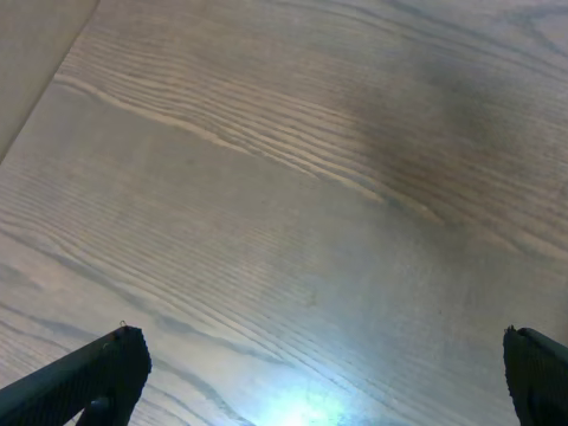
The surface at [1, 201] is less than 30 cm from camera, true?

no

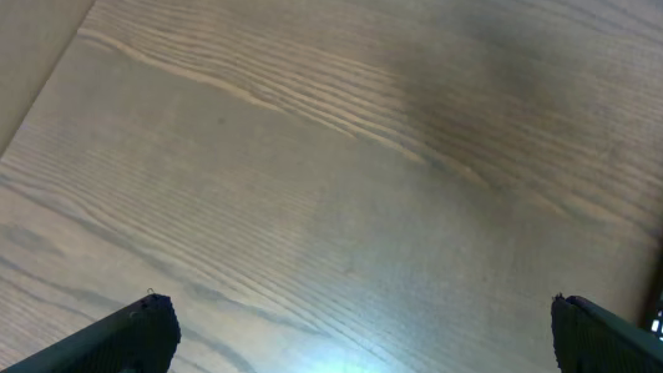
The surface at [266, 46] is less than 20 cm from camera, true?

no

